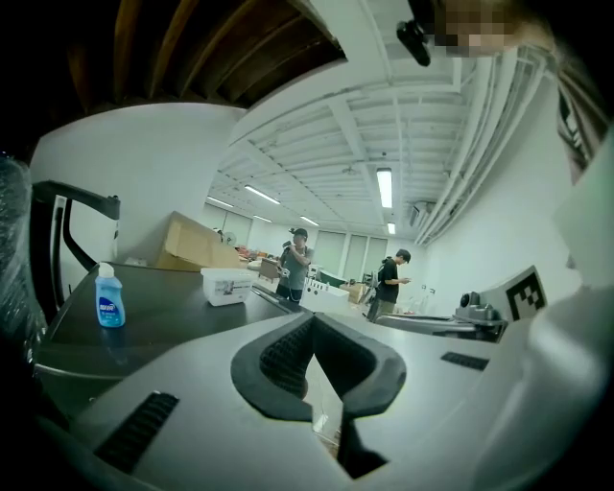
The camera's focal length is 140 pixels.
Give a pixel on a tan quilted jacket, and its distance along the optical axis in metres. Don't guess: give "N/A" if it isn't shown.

N/A

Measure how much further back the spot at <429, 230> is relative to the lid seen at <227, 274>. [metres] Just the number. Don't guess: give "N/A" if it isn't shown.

2.57

